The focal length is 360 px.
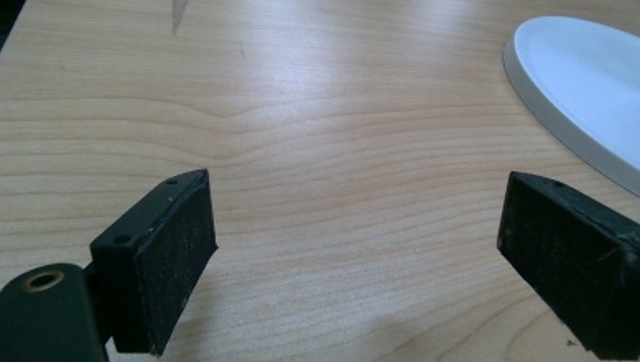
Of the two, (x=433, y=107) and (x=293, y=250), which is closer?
(x=293, y=250)

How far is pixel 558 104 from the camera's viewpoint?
0.667ft

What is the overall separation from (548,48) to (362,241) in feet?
0.73

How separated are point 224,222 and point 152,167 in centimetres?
3.6

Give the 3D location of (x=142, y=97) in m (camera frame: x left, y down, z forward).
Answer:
(0.077, -0.036, 0.155)

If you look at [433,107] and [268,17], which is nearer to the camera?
[433,107]

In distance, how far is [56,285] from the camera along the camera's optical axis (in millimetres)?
62

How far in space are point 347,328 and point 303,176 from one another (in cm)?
6.1

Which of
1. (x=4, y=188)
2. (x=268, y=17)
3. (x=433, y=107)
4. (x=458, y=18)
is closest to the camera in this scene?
(x=4, y=188)

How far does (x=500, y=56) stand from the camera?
0.25m

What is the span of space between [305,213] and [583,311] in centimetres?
9.0

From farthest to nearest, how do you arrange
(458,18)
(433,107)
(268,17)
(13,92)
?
(458,18)
(268,17)
(433,107)
(13,92)

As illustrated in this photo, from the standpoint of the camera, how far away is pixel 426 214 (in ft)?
0.48

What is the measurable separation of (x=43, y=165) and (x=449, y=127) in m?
0.18

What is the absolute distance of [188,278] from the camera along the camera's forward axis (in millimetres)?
84

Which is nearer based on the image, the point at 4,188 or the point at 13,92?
the point at 4,188

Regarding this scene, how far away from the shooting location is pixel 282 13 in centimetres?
22.6

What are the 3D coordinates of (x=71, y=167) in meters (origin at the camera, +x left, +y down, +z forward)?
(0.088, -0.005, 0.126)

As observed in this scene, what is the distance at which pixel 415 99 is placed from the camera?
0.20m

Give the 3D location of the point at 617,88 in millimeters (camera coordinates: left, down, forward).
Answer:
(-199, -62, 236)

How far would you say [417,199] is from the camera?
0.493 feet

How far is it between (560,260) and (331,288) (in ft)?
0.22

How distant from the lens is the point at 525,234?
7.9 cm
